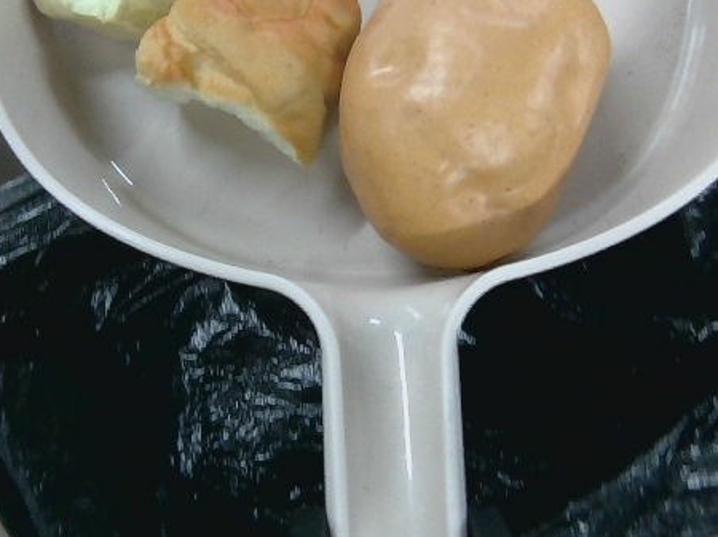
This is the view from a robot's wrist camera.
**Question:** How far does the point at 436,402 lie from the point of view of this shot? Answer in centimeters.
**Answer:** 15.2 cm

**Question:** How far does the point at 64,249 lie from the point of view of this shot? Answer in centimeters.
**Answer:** 30.4 cm

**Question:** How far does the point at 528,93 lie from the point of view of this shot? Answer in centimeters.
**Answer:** 18.3 cm

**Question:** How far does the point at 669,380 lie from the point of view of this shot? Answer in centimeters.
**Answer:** 33.3 cm

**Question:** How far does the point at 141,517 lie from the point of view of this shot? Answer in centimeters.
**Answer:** 29.6 cm

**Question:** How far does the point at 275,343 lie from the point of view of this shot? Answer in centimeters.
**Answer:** 31.9 cm

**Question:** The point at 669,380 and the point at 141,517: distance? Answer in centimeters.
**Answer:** 23.5 cm

